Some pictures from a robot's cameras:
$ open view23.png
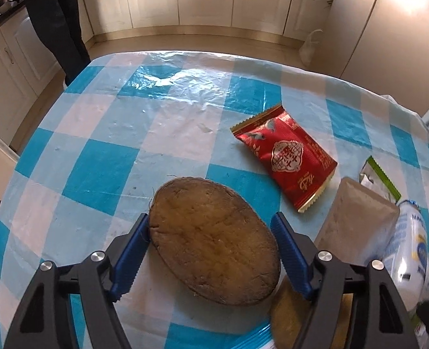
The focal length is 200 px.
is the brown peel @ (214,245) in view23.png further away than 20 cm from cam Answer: No
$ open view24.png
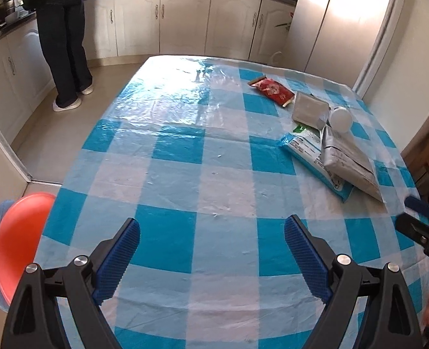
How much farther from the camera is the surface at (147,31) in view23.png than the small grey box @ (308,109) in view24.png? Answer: 95.7 cm
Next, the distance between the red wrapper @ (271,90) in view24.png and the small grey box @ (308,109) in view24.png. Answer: 7.5 cm
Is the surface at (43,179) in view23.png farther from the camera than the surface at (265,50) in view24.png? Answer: No
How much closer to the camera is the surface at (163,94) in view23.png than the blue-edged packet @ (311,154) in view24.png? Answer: 4.8 cm
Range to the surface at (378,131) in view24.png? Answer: 34.1 cm
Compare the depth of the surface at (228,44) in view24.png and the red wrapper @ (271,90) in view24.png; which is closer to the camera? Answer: The red wrapper @ (271,90) in view24.png
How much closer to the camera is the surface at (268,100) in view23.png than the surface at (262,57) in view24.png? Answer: 136.4 cm
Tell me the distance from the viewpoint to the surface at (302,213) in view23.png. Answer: 13.3 cm
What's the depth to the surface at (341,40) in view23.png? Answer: 64.9 cm
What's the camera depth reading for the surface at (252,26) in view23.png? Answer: 115.6 cm
